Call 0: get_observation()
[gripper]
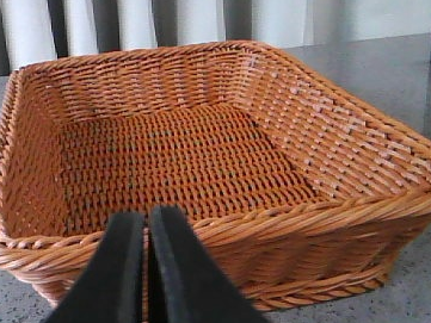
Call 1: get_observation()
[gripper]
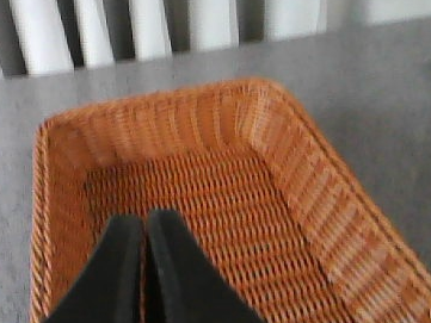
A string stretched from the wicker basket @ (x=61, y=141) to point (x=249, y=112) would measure 186 mm.
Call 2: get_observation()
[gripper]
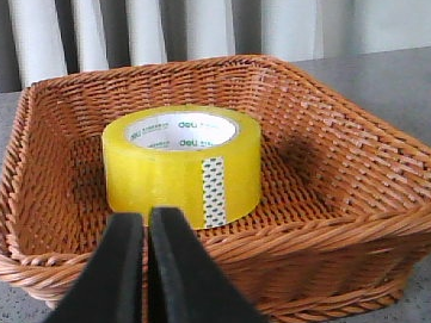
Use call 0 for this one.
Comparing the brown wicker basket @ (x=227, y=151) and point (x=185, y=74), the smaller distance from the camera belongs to the brown wicker basket @ (x=227, y=151).
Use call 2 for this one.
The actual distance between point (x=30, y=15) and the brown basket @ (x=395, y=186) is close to 537 mm.
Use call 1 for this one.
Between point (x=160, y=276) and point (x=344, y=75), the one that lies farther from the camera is point (x=344, y=75).
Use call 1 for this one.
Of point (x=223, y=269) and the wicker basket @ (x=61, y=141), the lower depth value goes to point (x=223, y=269).
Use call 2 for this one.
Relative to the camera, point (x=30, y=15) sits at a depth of 719 mm.
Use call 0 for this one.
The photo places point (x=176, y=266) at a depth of 90 mm.
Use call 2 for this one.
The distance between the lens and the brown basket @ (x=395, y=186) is 354 mm.
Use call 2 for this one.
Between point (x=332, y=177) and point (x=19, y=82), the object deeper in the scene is point (x=19, y=82).
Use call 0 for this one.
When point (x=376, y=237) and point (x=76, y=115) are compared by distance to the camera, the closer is point (x=376, y=237).
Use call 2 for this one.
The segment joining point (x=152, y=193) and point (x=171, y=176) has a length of 18 mm.
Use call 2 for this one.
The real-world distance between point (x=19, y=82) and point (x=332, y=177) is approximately 525 mm.
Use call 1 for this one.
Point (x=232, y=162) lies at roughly 565 mm from the camera.
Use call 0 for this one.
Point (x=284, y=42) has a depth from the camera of 801 mm.
